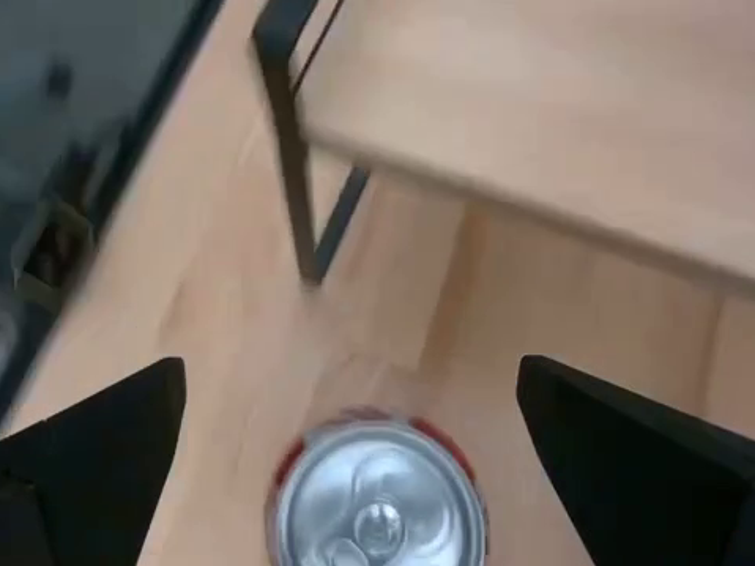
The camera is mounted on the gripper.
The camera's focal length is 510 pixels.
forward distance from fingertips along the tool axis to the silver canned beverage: 0.015 m
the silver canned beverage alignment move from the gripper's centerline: right by 0.008 m / down by 0.048 m
